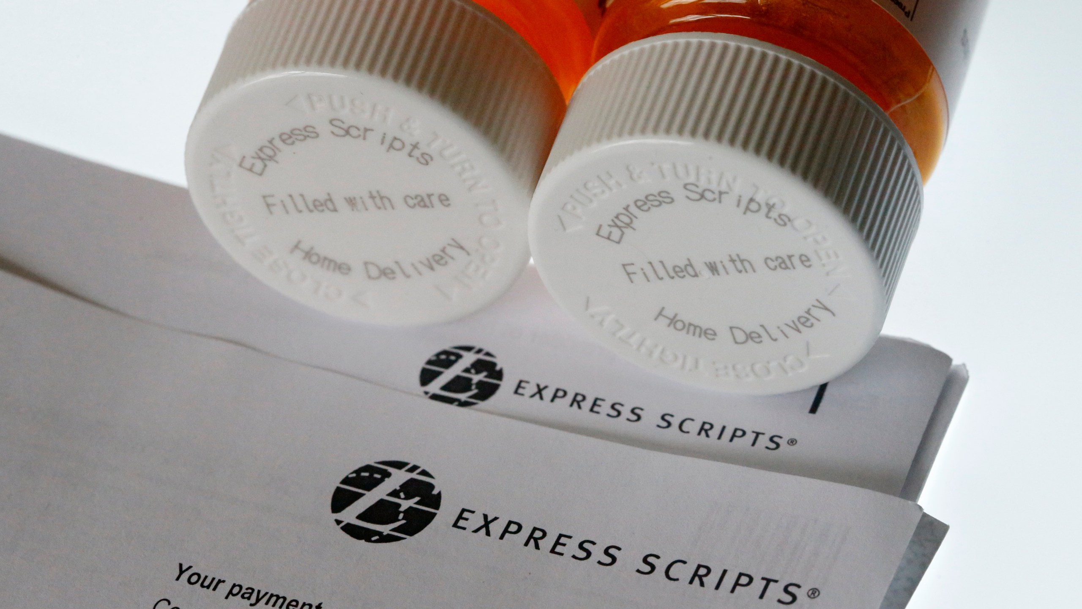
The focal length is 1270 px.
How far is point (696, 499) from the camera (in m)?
0.150
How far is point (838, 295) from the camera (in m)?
0.138
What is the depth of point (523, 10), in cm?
14.6
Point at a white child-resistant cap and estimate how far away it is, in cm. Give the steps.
Position in the image: (725, 211)
Opposite edges: (553, 149), (897, 276)
Size in the image = √((897 − 553)² + (276 − 149)²) = 367 px
Real size ≈ 3.9 cm
Depth = focal length × real size / size in the image = 1270 × 3.9 / 367 = 13.5 cm
